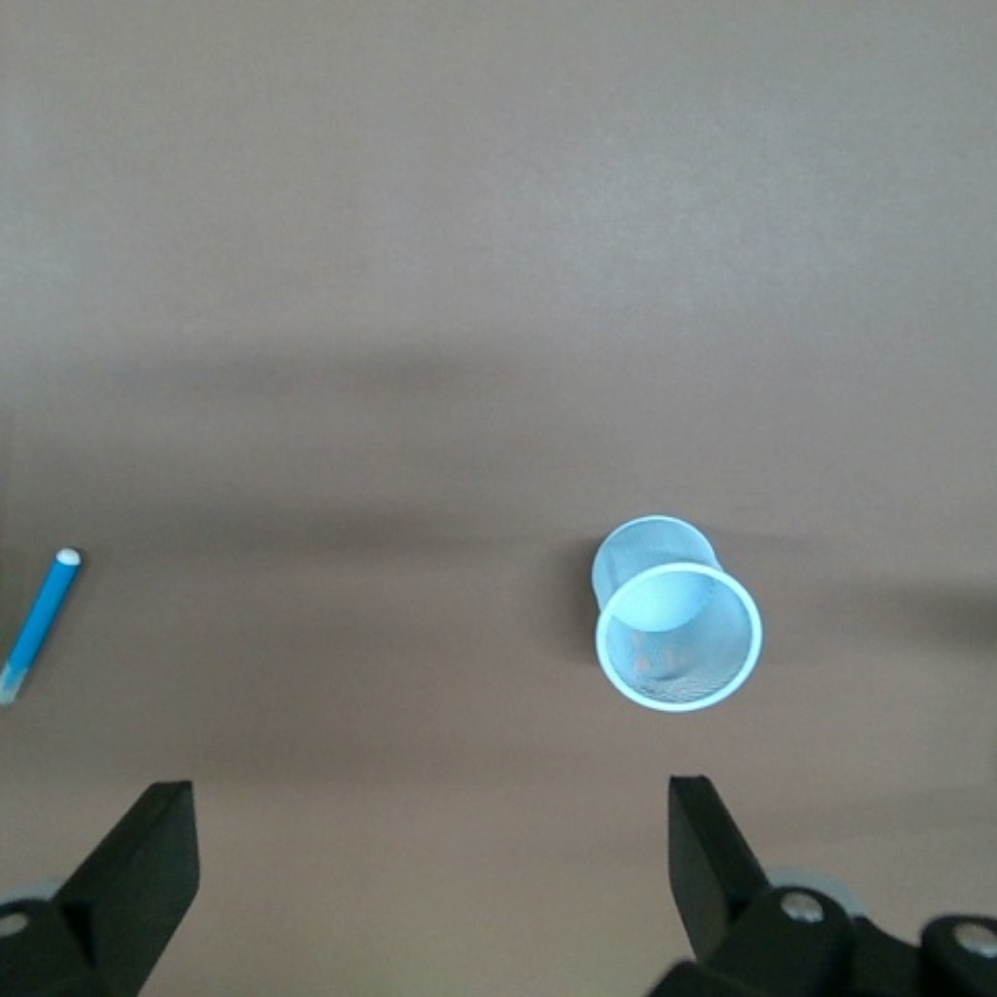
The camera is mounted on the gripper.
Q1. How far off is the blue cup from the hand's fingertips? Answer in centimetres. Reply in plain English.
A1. 39.3 cm.

